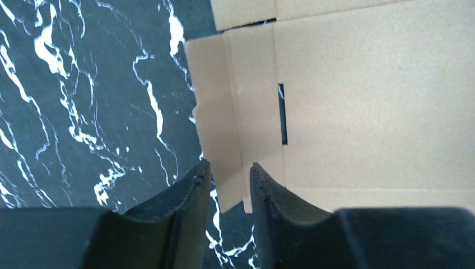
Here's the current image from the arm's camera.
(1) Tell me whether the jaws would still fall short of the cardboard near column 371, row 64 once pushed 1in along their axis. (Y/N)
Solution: Y
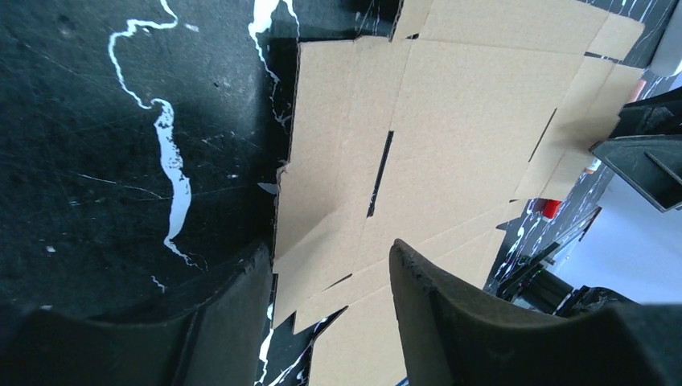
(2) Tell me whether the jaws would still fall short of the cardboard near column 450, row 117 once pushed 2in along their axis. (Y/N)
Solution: Y
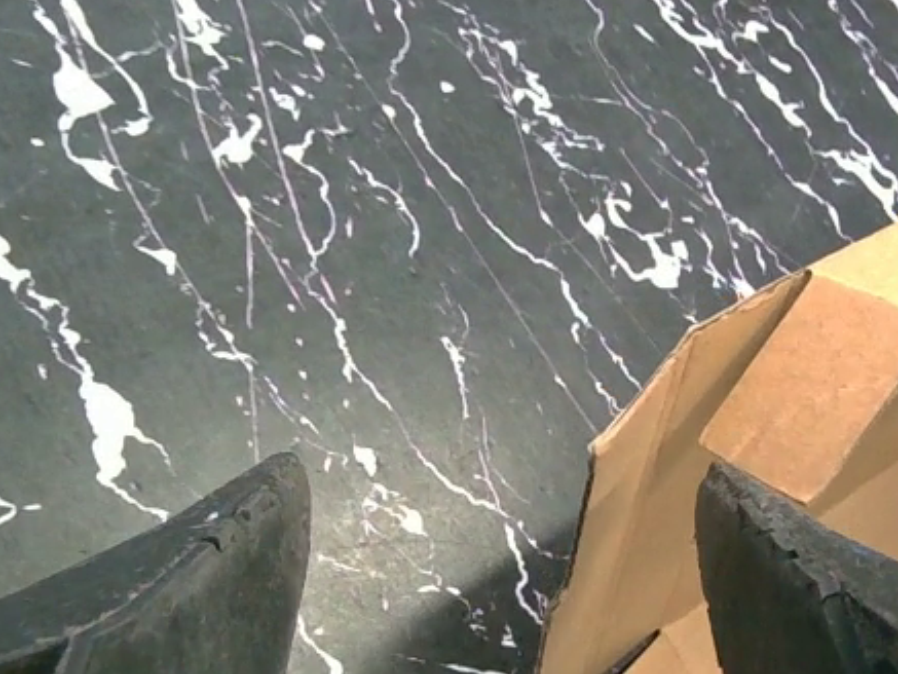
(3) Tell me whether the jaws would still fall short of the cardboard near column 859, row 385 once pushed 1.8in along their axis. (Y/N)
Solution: N
